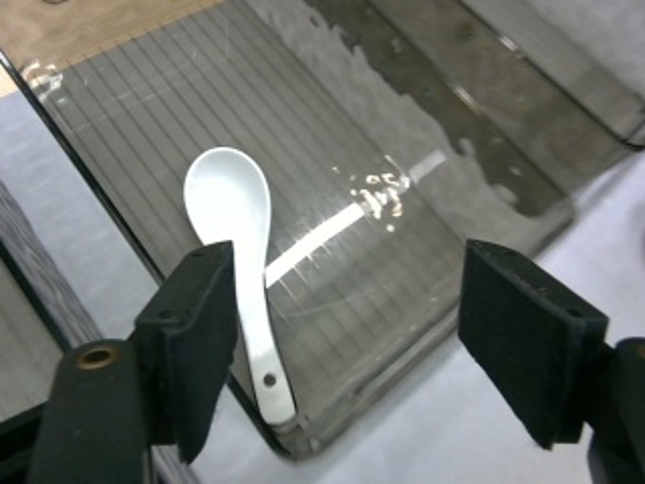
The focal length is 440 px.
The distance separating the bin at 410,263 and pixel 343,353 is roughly 0.064 metres.
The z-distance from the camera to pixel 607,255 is 0.271 metres.
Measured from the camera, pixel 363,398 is 0.215 metres away.
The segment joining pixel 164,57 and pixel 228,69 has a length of 0.040 metres.
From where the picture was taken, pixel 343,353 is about 0.220 metres away.
